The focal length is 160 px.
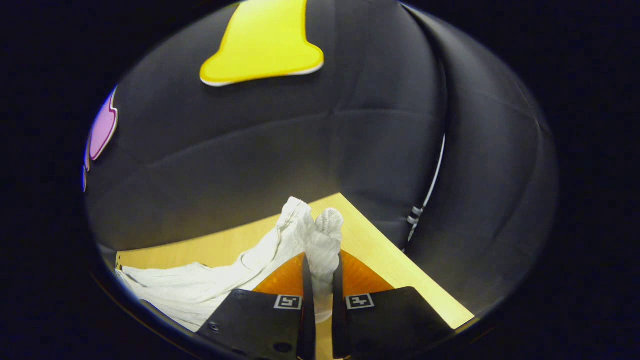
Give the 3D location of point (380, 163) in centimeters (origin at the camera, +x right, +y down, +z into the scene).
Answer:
(14.3, -5.6, 35.8)

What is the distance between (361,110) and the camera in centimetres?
25.2

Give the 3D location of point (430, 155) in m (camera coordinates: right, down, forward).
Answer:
(0.292, -0.086, 0.345)

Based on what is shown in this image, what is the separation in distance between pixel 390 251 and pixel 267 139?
0.289 meters

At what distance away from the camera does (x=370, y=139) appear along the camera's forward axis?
0.310 meters

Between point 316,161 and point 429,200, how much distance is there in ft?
1.183

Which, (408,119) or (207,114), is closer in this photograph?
(207,114)

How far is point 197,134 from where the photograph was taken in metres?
0.158

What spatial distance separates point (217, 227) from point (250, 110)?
0.293 meters

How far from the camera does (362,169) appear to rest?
36.7cm

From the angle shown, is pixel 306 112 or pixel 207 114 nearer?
pixel 207 114

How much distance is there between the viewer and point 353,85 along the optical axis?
0.688 ft

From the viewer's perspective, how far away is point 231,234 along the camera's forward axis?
318 mm

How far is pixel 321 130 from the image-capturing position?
251mm

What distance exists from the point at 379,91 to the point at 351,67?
80 millimetres

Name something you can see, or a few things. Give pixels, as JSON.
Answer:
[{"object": "cloth", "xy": [195, 292]}, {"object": "trousers", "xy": [322, 240]}]

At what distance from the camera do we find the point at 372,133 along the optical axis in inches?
11.81

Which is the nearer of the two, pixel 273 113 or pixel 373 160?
pixel 273 113
